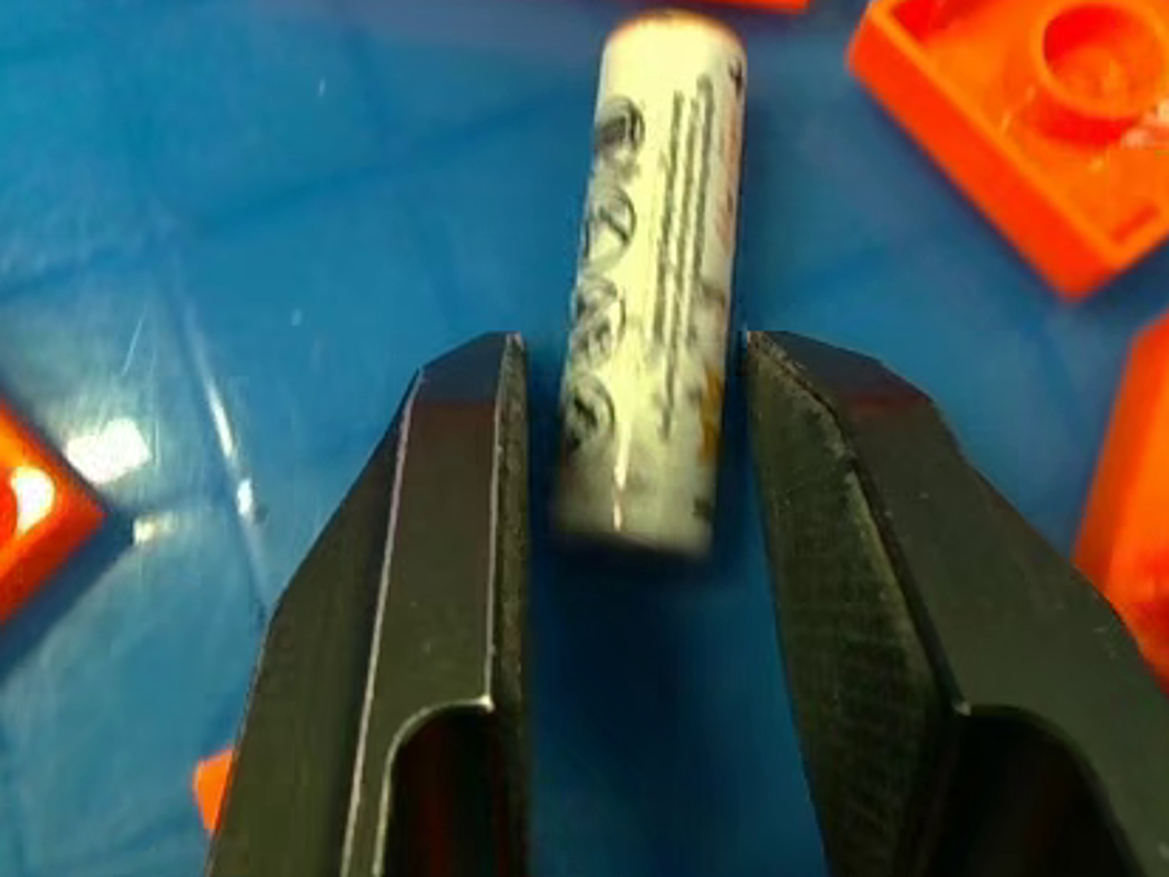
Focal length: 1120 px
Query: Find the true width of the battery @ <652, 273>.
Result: 15 mm
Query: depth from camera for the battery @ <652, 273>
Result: 100 mm from the camera.
